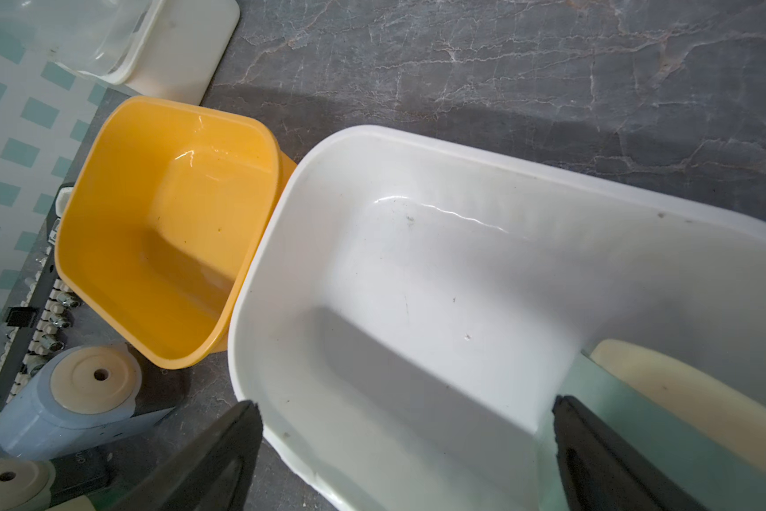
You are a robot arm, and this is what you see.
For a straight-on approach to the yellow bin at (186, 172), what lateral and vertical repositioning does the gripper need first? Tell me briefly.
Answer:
About 24.3 cm left and 1.6 cm up.
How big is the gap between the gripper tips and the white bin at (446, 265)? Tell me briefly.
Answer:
Approximately 11.9 cm.
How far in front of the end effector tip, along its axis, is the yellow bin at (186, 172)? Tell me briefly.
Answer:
26.8 cm.
